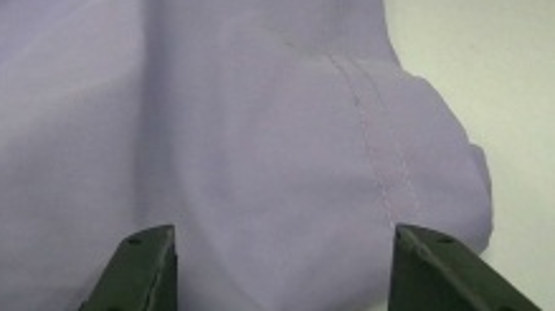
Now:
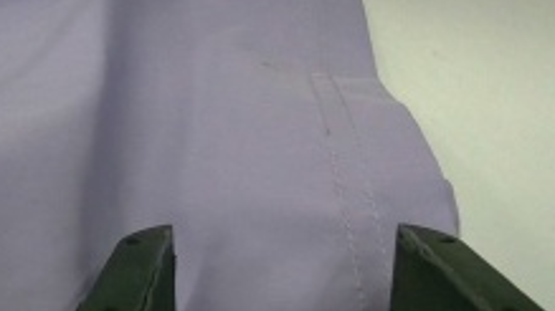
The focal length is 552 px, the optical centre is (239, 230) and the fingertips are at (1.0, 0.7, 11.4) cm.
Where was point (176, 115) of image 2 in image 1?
[215, 93]
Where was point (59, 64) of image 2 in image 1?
[107, 42]
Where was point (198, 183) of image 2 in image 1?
[240, 157]
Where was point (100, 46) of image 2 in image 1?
[139, 27]
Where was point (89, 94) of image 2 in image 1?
[133, 71]
